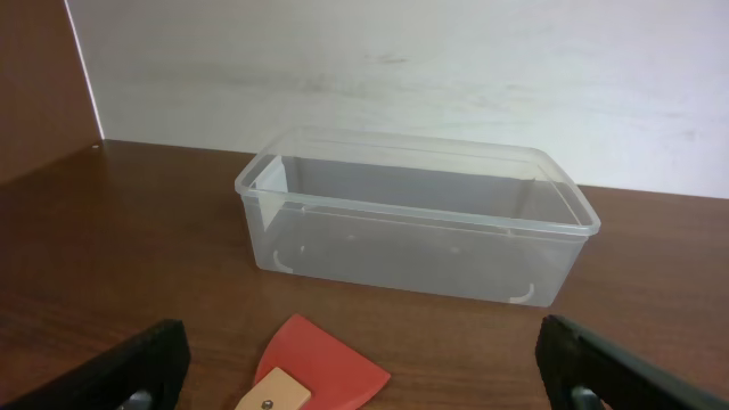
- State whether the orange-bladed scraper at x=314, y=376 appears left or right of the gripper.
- Left
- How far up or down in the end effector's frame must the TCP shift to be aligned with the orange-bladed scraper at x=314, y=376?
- 15.6 cm down
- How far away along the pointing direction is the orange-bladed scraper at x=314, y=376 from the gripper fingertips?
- About 11.4 cm
